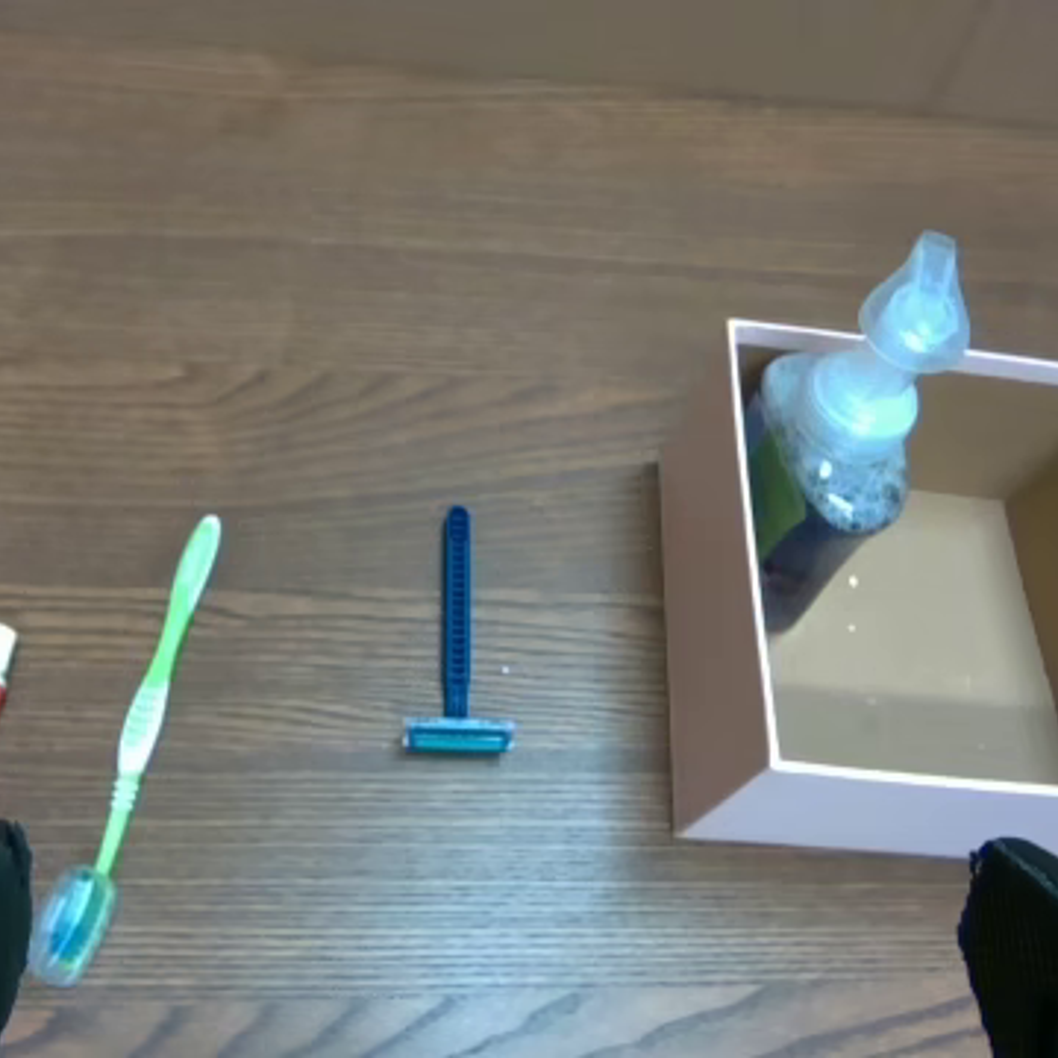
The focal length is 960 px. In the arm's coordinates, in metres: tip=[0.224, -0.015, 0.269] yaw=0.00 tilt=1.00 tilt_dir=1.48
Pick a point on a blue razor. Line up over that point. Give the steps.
Blue razor: pixel (456, 733)
Going straight down, the gripper lands at: (379, 1028)
Offset right in the image ≈ 0.022 m
Offset up in the image ≈ 0.105 m
Image right, in the arm's axes = (cos(yaw), sin(yaw)) = (cos(0.00), sin(0.00)) = (1.000, 0.000)
Image up, in the arm's axes = (-sin(yaw), cos(yaw)) = (0.000, 1.000)
Move = offset right × image right + offset up × image up = 0.022 × (1.000, 0.000) + 0.105 × (0.000, 1.000) = (0.022, 0.105) m
New position = tip + move = (0.224, -0.015) + (0.022, 0.105) = (0.246, 0.090) m
Length of the move = √(0.022² + 0.105²) = 0.107 m
Lined up to begin with (within 0.02 m)? 0.107 ≥ 0.02, so no
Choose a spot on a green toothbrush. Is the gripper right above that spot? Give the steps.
Green toothbrush: pixel (77, 912)
Going straight down, the gripper lands at: (379, 1028)
Offset right in the image ≈ -0.107 m
Offset up in the image ≈ 0.033 m
Image right, in the arm's axes = (cos(yaw), sin(yaw)) = (cos(0.00), sin(0.00)) = (1.000, 0.000)
Image up, in the arm's axes = (-sin(yaw), cos(yaw)) = (0.000, 1.000)
Move = offset right × image right + offset up × image up = -0.107 × (1.000, 0.000) + 0.033 × (0.000, 1.000) = (-0.107, 0.033) m
New position = tip + move = (0.224, -0.015) + (-0.107, 0.033) = (0.117, 0.018) m
Length of the move = √((-0.107)² + 0.033²) = 0.112 m
Lined up (within 0.02 m)? 0.112 ≥ 0.02, so no
